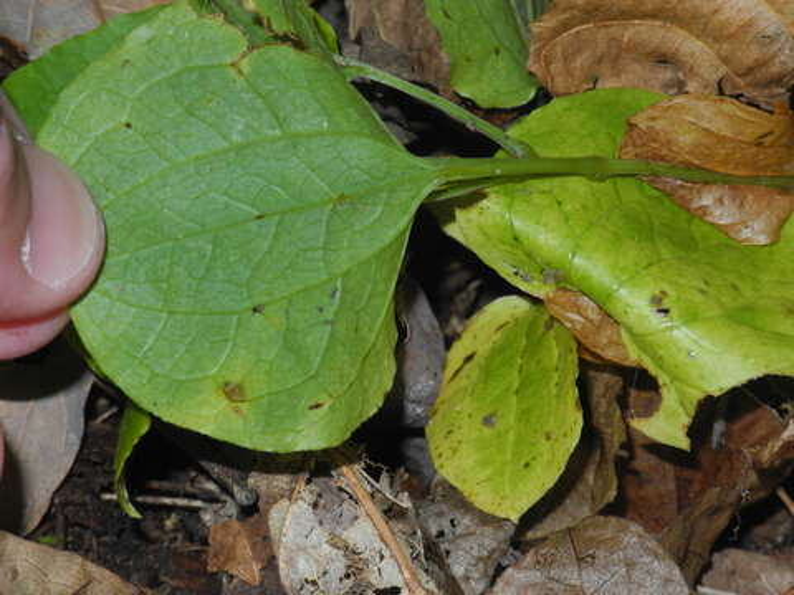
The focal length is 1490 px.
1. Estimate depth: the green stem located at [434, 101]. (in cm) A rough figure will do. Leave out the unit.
20
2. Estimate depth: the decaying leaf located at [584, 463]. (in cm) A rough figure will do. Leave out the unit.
21
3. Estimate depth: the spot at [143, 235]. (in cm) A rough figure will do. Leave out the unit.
17
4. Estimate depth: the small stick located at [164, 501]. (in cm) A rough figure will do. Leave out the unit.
21
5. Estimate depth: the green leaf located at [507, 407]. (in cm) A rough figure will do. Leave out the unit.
20
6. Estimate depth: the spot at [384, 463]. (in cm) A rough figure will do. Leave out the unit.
21
